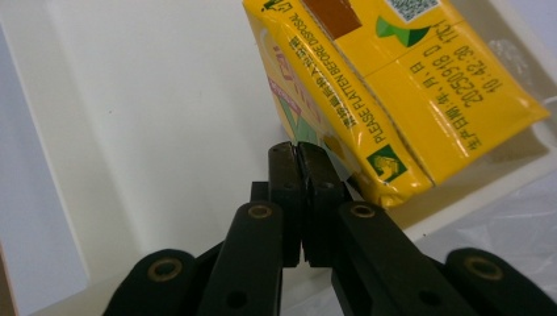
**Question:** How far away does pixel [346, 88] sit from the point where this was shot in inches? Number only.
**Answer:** 2.7

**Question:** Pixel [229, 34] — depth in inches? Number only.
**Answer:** 7.5

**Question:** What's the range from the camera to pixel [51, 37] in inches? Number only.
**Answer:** 8.0

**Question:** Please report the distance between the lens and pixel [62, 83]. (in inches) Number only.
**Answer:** 7.5

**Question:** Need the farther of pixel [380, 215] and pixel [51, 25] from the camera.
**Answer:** pixel [51, 25]

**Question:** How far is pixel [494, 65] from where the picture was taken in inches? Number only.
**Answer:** 2.4

